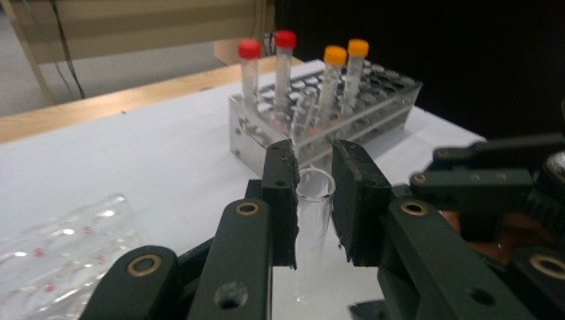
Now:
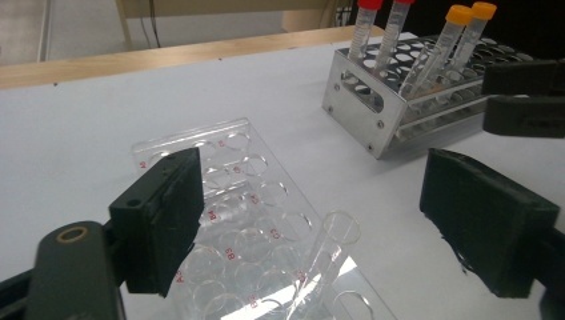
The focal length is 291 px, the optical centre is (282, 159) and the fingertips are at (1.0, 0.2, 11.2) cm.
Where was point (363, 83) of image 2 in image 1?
[258, 127]
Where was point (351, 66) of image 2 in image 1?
[244, 112]
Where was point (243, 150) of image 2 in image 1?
[111, 233]
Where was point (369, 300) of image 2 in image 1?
out of view
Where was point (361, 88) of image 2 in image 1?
[260, 131]
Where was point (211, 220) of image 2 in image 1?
out of view
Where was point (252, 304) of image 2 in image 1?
out of view
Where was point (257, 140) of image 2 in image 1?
[130, 217]
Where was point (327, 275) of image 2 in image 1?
out of view
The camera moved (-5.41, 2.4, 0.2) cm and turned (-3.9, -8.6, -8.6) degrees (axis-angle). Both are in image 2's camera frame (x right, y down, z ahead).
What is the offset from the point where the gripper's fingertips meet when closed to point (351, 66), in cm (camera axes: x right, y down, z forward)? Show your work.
Same point in image 1: (244, 112)
Lens distortion: small
Corrected for the turn = (244, 112) rotated by (3.9, 8.6, 8.6) degrees = (297, 90)
Parallax in x = 297 − 351 = -54 px
Pixels from centre = 297 − 282 = 15 px
Depth = (focal length × move right − pixels from centre × move ahead) / parallax = (291 × (-5.41) − 15 × 0.2) / (-54) = (-1574.31 − 3) / (-54) = -1577.31 / (-54) = 29.2 cm
Right of the camera ≈ 6.9 cm
Down from the camera ≈ -9.5 cm
From the fingertips = (right, down, depth) − fingertips = (6.9, -9.5, 29.2) − (1.0, 0.2, 11.2) = (5.9, -9.7, 18.0) cm
Between the fingers? no
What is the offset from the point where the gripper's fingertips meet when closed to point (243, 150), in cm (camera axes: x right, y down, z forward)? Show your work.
Same point in image 1: (111, 233)
Lens distortion: small
Corrected for the turn = (111, 233) rotated by (3.9, 8.6, 8.6) degrees = (160, 187)
Parallax in x = 160 − 243 = -83 px
Pixels from centre = 160 − 282 = -122 px
Depth = (focal length × move right − pixels from centre × move ahead) / parallax = (291 × (-5.41) − (-122) × 0.2) / (-83) = (-1574.31 − (-24.4)) / (-83) = -1549.91 / (-83) = 18.7 cm
Right of the camera = (x − centre x) × depth / focal length = (243 − 282) × 18.7 / 291 = -2.5 cm
Down from the camera = (y − centre y) × depth / focal length = (150 − 159) × 18.7 / 291 = -0.6 cm
From the fingertips = (right, down, depth) − fingertips = (-2.5, -0.6, 18.7) − (1.0, 0.2, 11.2) = (-3.5, -0.8, 7.5) cm
Between the fingers? no
